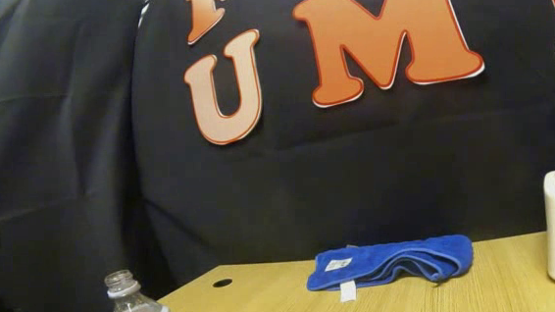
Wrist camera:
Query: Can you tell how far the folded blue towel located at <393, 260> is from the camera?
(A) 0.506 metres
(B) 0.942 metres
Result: A
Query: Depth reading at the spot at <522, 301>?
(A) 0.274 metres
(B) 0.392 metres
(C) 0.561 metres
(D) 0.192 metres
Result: A
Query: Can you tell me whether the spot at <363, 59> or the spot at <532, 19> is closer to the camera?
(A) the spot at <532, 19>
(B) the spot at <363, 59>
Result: A
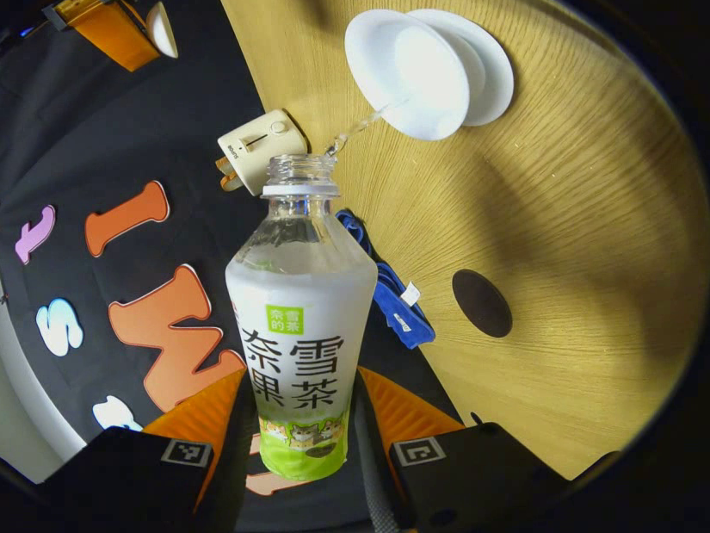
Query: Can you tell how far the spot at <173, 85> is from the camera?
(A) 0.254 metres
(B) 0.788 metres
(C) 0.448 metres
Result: C
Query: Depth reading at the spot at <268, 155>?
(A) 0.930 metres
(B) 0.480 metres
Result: B
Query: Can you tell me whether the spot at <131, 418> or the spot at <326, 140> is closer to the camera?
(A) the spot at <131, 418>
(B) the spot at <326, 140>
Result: B
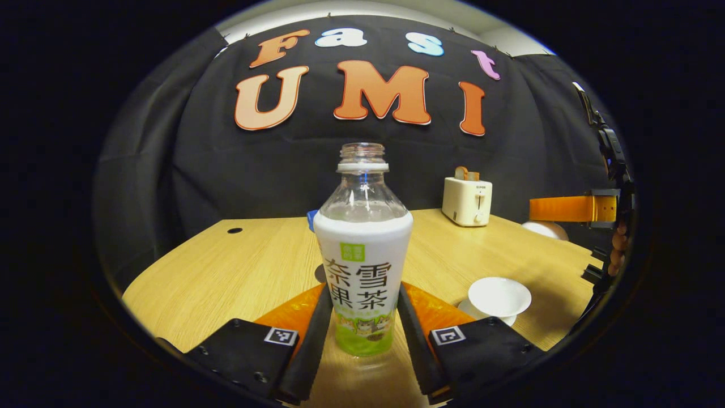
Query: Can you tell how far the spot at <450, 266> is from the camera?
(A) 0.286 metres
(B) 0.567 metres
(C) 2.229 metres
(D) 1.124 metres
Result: A
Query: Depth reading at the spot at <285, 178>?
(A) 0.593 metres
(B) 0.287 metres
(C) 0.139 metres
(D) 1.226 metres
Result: A
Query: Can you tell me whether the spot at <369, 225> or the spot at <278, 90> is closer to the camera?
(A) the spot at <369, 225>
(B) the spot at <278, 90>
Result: A
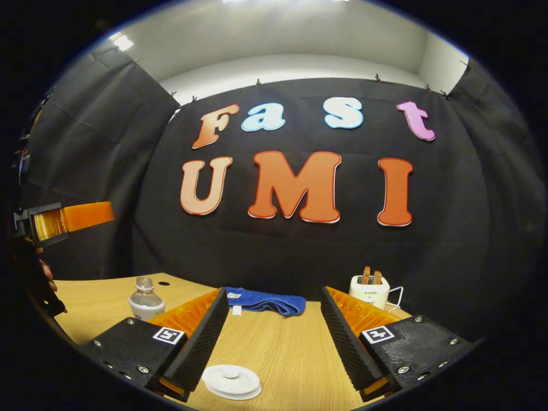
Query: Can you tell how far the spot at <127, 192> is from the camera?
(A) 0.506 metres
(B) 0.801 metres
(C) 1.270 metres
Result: B
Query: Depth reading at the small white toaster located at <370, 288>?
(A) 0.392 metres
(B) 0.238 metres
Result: A
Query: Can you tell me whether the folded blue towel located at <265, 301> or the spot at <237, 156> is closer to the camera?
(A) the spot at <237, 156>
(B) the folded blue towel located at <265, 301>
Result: B
